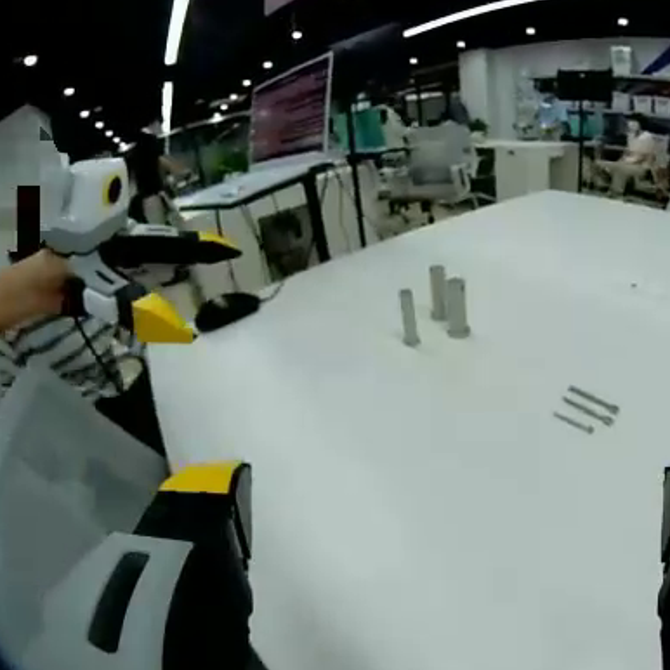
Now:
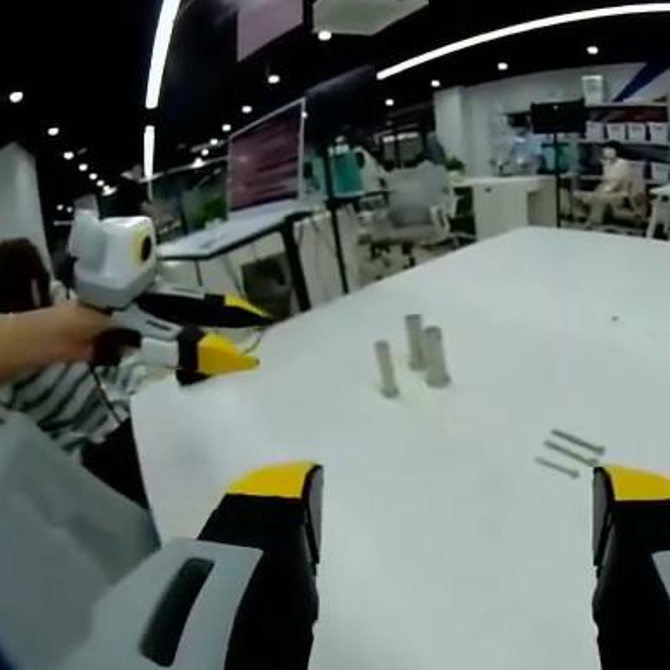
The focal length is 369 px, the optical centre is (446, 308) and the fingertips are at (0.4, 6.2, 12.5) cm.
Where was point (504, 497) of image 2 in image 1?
[521, 448]
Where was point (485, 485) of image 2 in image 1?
[503, 435]
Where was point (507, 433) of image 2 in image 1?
[526, 386]
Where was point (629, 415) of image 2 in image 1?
[644, 379]
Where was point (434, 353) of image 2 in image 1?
[456, 304]
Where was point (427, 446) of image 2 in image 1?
[447, 395]
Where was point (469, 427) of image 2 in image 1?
[489, 378]
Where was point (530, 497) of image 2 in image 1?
[546, 450]
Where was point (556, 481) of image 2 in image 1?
[572, 437]
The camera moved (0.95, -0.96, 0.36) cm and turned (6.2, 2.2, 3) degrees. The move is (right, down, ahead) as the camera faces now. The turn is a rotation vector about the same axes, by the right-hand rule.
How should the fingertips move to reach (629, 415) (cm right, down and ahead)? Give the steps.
Same point in image 1: (644, 379)
Lens distortion: too large to triangulate
Depth by eye ≈ 30.9 cm
Right of the camera ≈ 17.3 cm
Down from the camera ≈ 10.2 cm
From the fingertips = (right, down, depth) - fingertips = (17.3, 10.2, 30.9) - (0.4, 6.2, 12.5) = (16.9, 4.0, 18.4) cm
Between the fingers? no
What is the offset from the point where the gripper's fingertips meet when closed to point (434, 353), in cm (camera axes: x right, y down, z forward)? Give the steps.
Same point in image 1: (456, 304)
Lens distortion: too large to triangulate
Depth by eye ≈ 38.4 cm
Right of the camera = (x - centre x) * depth / focal length = (434 - 446) * 38.4 / 369 = -1.2 cm
Down from the camera = (y - centre y) * depth / focal length = (353 - 308) * 38.4 / 369 = 4.7 cm
From the fingertips = (right, down, depth) - fingertips = (-1.2, 4.7, 38.4) - (0.4, 6.2, 12.5) = (-1.6, -1.5, 25.9) cm
Between the fingers? no
